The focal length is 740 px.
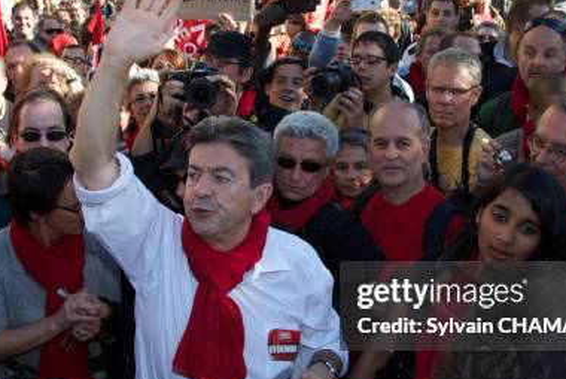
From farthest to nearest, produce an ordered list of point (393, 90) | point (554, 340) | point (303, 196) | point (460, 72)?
point (393, 90) → point (460, 72) → point (303, 196) → point (554, 340)

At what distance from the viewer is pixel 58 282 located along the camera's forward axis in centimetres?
247

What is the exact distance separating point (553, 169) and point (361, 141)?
0.85 metres

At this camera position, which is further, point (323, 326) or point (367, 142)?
point (367, 142)

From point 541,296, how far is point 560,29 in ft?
9.56

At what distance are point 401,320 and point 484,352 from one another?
1214 millimetres

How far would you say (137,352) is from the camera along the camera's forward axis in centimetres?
220

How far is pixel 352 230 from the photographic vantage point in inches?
104

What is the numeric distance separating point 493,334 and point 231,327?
0.69m

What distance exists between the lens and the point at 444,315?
2.22m

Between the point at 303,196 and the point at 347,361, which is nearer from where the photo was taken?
the point at 347,361

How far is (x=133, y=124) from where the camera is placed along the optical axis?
173 inches

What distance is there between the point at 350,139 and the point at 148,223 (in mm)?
1487

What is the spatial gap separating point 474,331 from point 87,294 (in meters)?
1.21

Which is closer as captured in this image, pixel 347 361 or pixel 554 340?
pixel 554 340

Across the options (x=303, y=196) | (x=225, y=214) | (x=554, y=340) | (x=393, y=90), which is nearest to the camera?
(x=554, y=340)

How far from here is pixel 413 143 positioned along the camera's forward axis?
2890 mm

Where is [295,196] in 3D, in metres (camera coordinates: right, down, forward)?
(0.05, 0.03, 2.82)

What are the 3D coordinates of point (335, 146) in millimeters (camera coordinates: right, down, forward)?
(209, -168, 2962)

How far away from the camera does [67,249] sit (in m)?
2.54

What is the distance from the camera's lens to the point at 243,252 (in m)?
2.10

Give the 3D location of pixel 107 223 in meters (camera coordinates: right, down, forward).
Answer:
(-0.45, 0.09, 1.89)

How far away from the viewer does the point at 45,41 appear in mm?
6514
